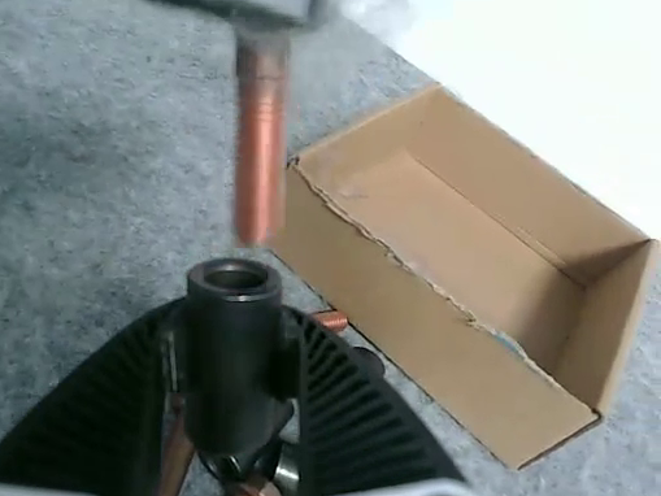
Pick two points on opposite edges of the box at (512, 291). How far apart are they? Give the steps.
Real size ≈ 15.0 cm
Endpoints: (337, 132), (616, 386)
Size in pixels = √((616 - 337)² + (386 - 132)²) = 377 px
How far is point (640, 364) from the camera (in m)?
0.315
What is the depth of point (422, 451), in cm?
8.4
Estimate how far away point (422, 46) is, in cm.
48.2
